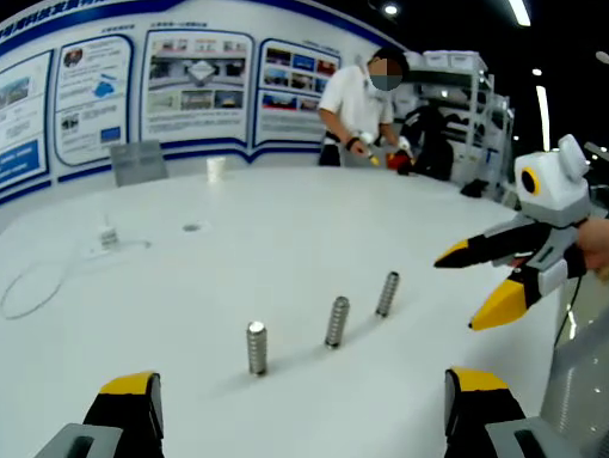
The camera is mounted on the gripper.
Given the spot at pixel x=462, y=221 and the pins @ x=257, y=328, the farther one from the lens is the spot at pixel x=462, y=221.
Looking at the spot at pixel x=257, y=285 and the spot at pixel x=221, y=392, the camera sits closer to the spot at pixel x=221, y=392.
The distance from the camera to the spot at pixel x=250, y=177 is 37.5 inches.
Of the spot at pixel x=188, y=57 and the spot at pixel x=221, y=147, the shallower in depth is the spot at pixel x=188, y=57.
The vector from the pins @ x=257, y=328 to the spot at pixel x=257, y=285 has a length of 5.8 inches.
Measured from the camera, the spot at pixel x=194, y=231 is 18.2 inches away.
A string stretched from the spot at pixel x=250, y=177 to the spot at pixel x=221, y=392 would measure 34.0 inches.
